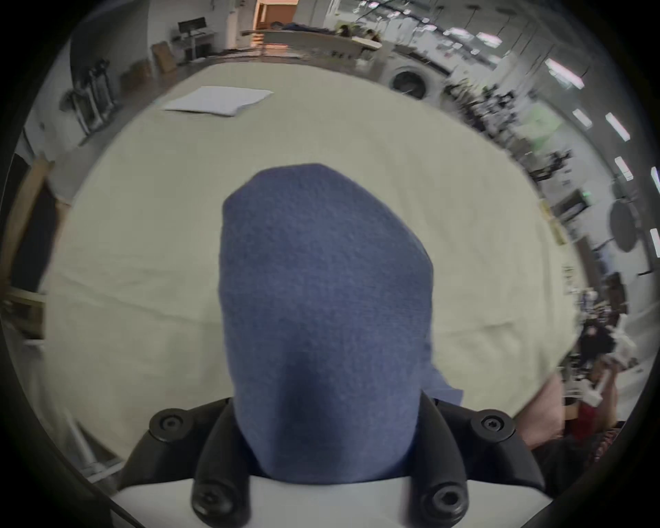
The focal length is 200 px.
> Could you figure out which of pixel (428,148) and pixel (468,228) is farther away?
pixel (428,148)
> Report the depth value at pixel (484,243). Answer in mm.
266
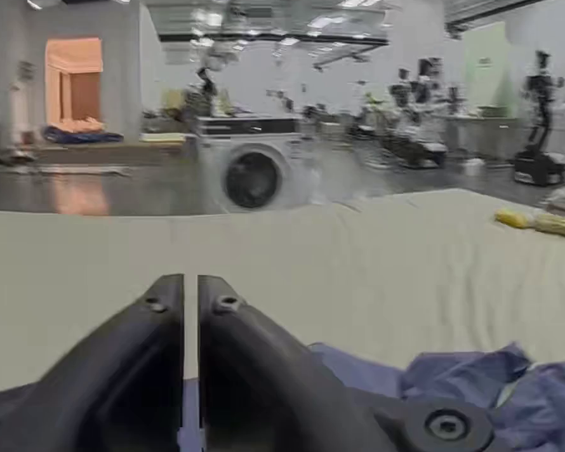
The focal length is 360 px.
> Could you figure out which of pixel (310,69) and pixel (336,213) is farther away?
pixel (310,69)
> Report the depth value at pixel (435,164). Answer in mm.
5019
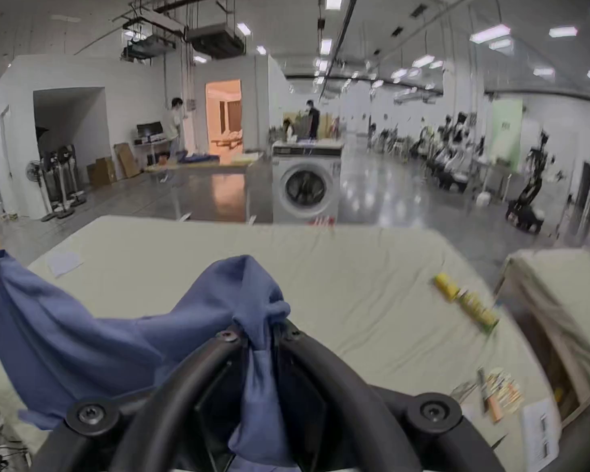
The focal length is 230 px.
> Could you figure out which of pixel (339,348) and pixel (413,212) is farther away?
pixel (413,212)
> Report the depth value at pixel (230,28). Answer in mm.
3835
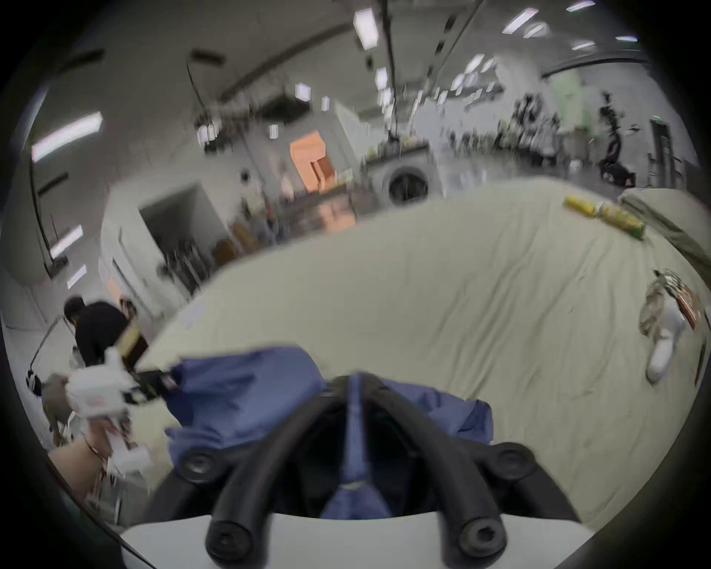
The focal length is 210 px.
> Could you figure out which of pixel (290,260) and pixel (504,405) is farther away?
pixel (290,260)
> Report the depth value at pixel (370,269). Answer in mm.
471
